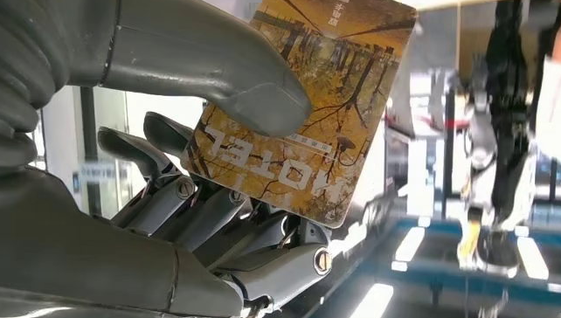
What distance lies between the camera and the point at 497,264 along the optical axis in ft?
6.629

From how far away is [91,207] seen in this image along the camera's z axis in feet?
11.056

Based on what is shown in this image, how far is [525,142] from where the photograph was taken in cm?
183.4

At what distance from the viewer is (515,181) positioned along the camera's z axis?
1818mm

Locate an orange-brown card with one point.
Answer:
(307,92)

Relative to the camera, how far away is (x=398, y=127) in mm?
3441

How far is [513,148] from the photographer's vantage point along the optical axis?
184.7cm
